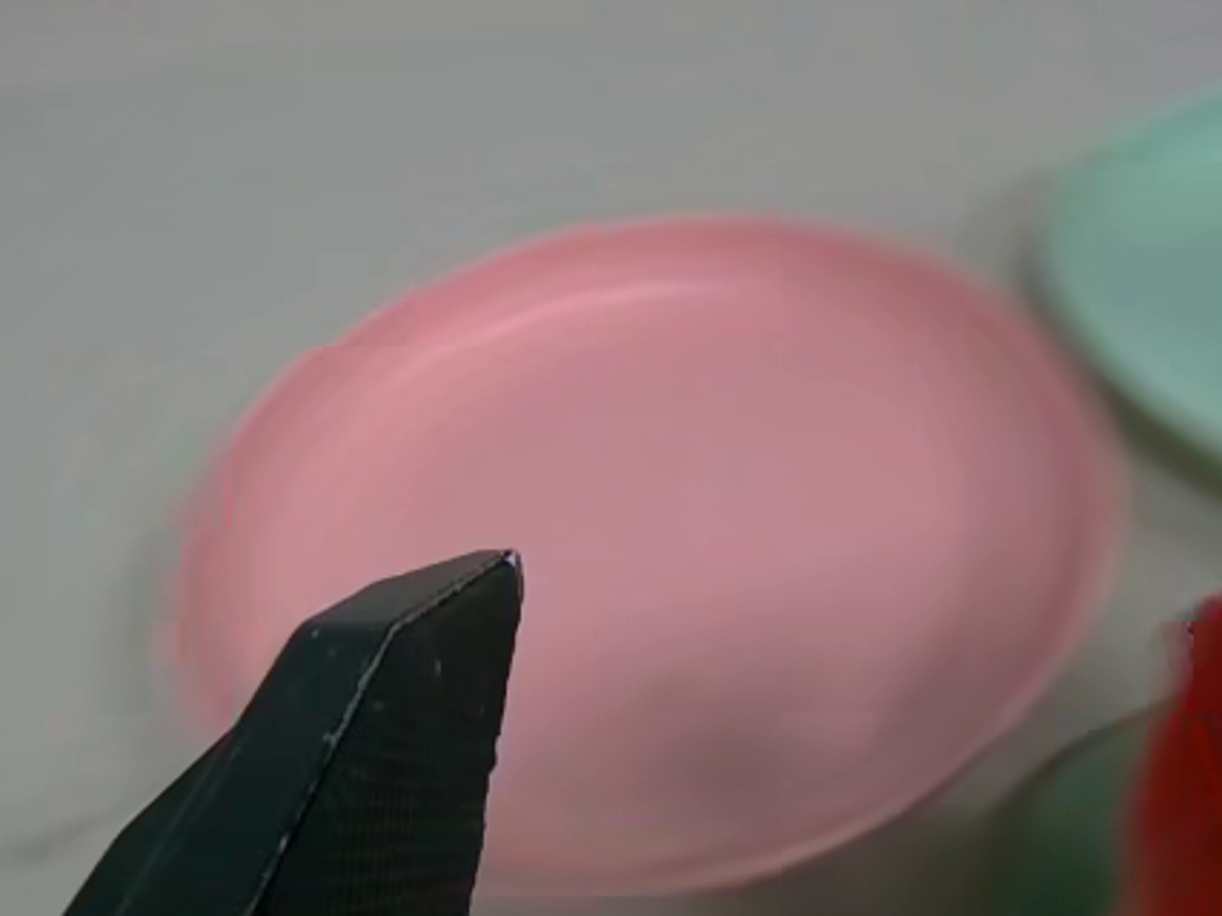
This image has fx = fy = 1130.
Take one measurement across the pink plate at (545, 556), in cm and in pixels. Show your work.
Physical size ≈ 18.6 cm
Opposite edges: (184, 556), (1111, 556)
Apparent size = 1111 − 184 = 927 px
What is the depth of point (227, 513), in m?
0.240
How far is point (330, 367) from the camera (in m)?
0.276
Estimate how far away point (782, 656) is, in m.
0.225
